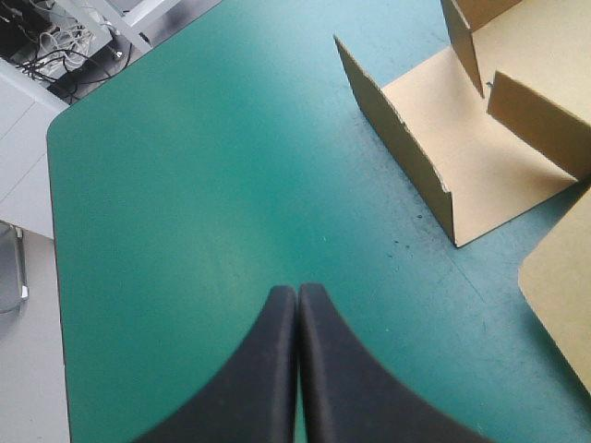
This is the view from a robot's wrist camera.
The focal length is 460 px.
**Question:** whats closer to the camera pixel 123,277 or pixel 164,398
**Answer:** Pixel 164,398, I think.

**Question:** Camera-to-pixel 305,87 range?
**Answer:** 20.0 in, roughly.

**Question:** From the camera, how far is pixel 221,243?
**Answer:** Pixel 221,243 sits about 18.5 in away.

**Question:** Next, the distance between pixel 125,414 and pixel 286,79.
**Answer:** It comes to 15.1 in.

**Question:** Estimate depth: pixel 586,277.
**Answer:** 10.3 in.

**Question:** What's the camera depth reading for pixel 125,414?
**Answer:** I'd say 17.3 in.

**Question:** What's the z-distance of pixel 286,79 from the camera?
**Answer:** I'd estimate 20.6 in.

